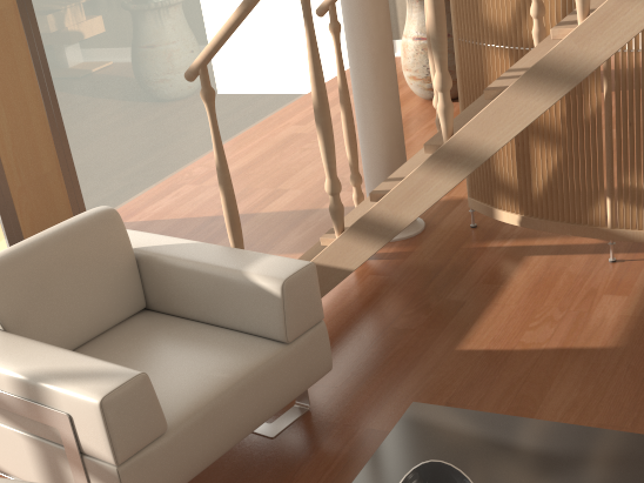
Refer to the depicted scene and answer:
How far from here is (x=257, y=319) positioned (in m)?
3.17

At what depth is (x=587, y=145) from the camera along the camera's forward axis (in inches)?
160

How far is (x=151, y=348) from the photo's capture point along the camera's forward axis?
10.5 feet

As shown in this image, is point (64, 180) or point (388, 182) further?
point (64, 180)

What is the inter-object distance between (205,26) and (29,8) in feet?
4.77

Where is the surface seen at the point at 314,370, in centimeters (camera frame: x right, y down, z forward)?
(-2, 41, 325)

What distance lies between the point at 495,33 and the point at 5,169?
2.38m

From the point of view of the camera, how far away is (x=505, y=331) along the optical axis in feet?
12.4

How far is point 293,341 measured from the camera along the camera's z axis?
3170 mm

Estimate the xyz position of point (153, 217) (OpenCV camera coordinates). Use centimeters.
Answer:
(-88, -12, 549)

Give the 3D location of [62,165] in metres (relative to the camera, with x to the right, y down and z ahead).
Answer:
(-1.30, -0.38, 5.32)

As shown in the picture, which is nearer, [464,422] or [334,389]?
[464,422]

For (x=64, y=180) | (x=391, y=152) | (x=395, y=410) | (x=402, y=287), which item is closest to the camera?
(x=395, y=410)

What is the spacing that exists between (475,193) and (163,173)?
7.03 feet

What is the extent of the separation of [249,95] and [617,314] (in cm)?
360

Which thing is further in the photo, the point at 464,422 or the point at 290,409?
the point at 290,409

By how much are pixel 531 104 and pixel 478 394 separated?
3.36 feet

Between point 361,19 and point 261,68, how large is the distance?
2.58m

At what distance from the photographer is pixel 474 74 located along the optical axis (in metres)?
4.37

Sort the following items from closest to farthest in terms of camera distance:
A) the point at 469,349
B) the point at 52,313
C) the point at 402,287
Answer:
the point at 52,313
the point at 469,349
the point at 402,287

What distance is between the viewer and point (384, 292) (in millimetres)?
4257

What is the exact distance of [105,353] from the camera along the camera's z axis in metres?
3.21

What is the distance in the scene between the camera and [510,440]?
104 inches
